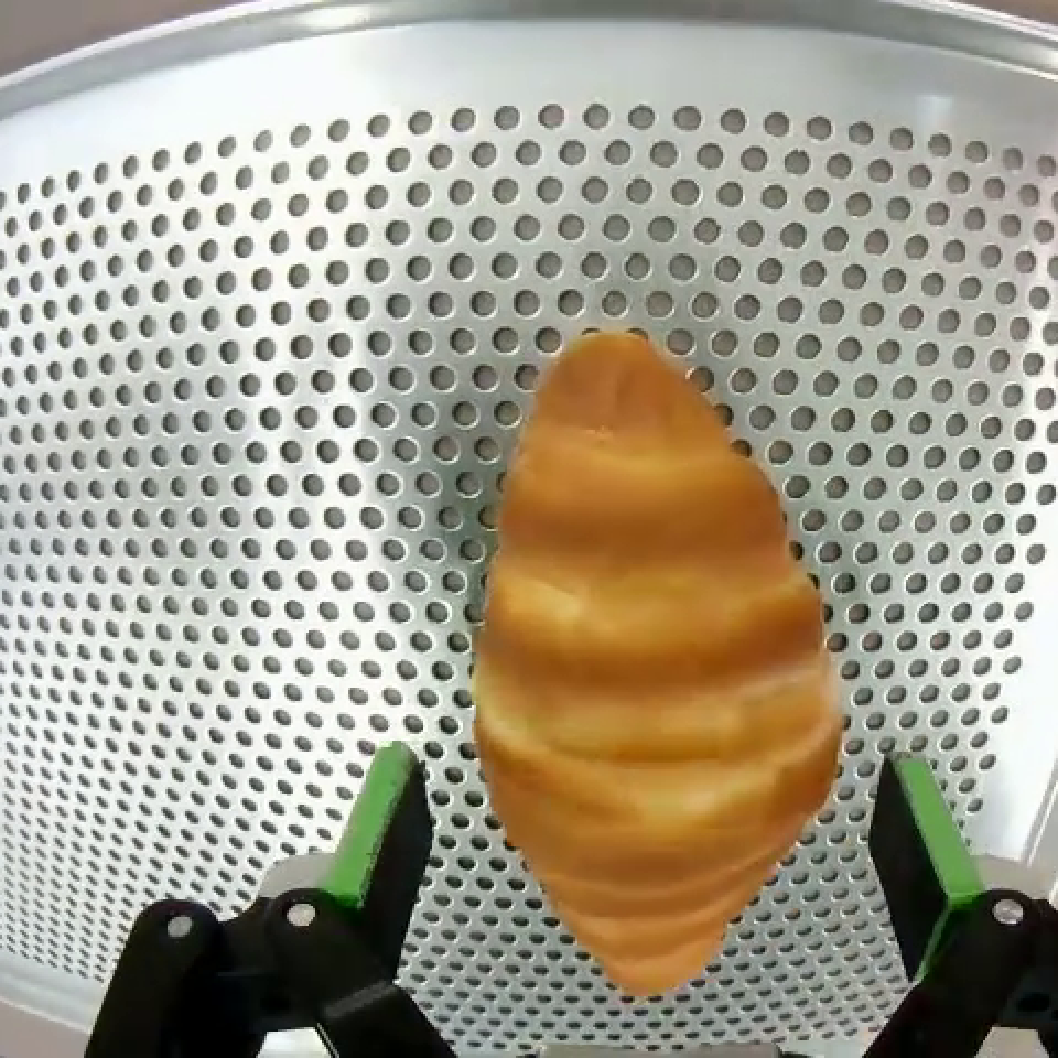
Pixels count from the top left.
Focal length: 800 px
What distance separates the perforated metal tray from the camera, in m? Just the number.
0.140
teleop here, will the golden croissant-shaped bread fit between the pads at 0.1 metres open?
yes
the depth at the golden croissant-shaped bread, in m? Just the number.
0.123
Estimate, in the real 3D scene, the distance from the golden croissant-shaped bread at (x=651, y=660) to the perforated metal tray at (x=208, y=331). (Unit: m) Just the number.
0.109
